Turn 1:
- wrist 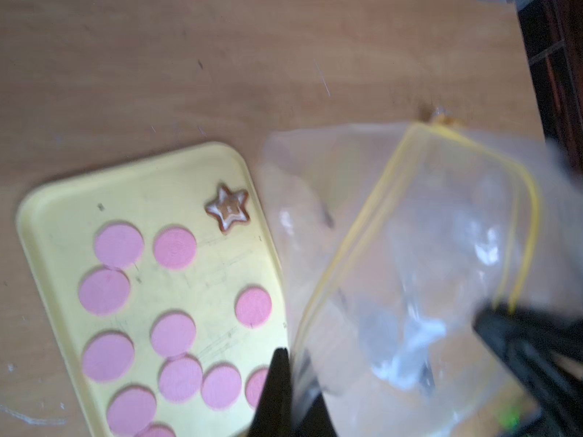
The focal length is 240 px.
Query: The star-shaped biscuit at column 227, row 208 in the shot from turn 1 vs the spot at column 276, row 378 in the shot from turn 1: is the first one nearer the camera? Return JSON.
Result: {"value": false}
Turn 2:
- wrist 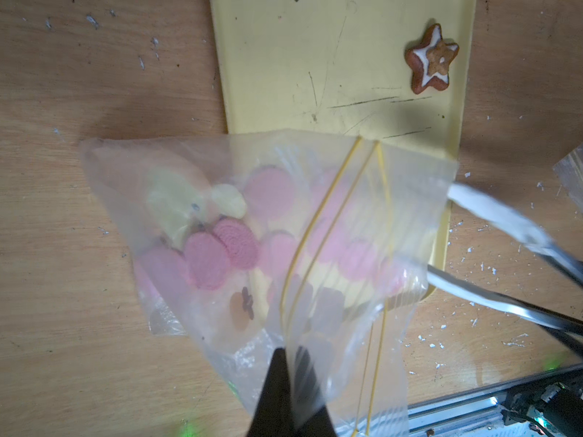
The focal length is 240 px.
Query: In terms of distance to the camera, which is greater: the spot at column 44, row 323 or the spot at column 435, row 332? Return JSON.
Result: {"value": "spot at column 435, row 332"}
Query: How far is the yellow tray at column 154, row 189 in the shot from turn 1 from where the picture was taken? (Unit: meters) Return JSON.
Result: {"value_m": 0.264}
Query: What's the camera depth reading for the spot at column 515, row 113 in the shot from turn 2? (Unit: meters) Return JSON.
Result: {"value_m": 0.279}
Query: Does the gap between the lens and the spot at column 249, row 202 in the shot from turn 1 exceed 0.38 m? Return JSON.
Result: {"value": false}
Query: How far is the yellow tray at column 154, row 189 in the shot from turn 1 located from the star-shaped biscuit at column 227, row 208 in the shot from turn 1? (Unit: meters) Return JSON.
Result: {"value_m": 0.080}
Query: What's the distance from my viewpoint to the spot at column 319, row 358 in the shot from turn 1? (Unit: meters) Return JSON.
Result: {"value_m": 0.305}
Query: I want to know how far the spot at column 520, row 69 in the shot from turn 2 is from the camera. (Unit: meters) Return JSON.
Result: {"value_m": 0.266}
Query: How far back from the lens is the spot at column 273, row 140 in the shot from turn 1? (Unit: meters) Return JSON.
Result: {"value_m": 0.316}
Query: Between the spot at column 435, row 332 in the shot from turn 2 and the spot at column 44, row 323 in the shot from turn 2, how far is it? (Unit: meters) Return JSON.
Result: {"value_m": 0.428}
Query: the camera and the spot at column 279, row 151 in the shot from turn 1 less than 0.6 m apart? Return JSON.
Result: {"value": true}
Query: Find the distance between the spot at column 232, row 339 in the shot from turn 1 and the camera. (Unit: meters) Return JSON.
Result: {"value_m": 0.277}
